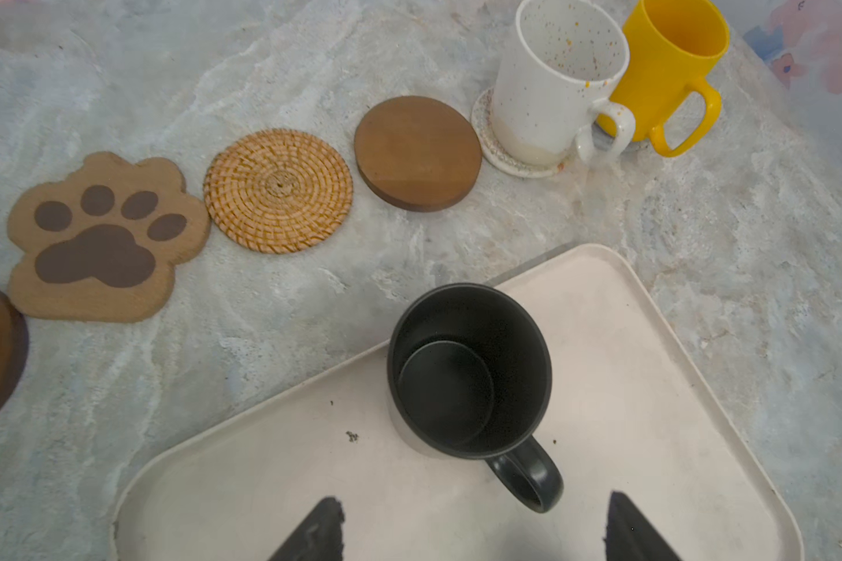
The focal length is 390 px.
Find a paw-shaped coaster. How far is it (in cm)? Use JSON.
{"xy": [104, 230], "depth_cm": 26.7}
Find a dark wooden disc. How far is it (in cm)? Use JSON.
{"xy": [416, 145], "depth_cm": 33.6}
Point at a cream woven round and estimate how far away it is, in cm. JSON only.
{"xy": [277, 186], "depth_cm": 30.4}
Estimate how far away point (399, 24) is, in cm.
39.9
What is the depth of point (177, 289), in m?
0.269
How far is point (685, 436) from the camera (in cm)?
30.0
